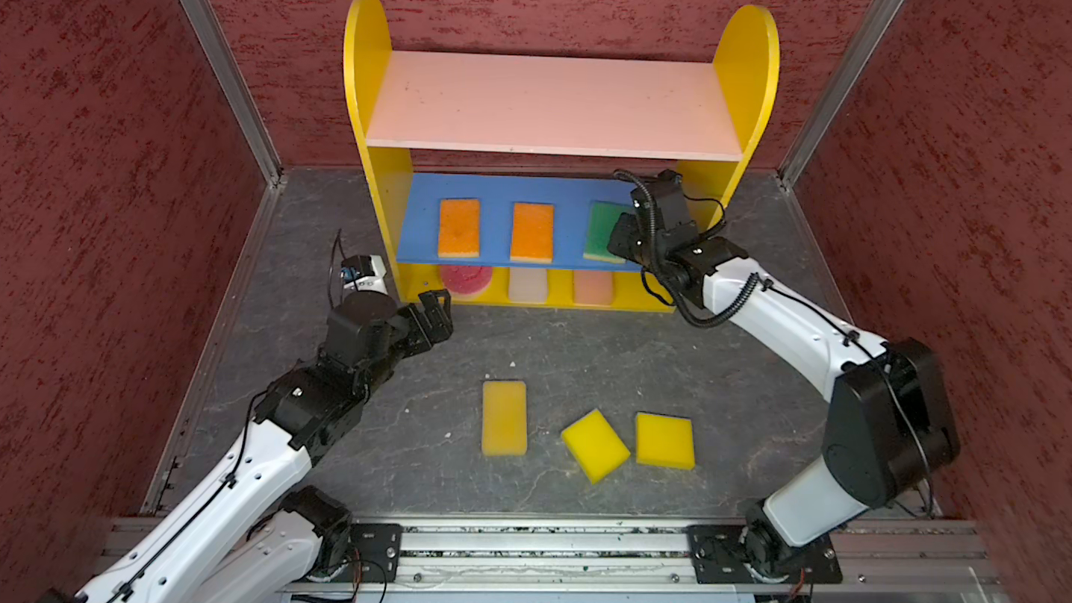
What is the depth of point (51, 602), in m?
0.401
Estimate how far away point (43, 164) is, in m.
0.653
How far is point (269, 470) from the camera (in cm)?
48.7
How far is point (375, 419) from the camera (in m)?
0.878
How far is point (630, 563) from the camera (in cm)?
74.3
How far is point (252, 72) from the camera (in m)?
1.082
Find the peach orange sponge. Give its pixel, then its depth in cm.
(590, 287), 100.1 cm
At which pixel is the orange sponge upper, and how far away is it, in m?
(459, 220), 0.939 m
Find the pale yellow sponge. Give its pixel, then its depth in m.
(504, 406), 0.879 m
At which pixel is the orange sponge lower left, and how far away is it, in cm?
(531, 224), 93.7 cm
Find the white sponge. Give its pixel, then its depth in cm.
(527, 285), 99.6 cm
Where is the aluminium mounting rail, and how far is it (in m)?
(436, 556), 0.763 m
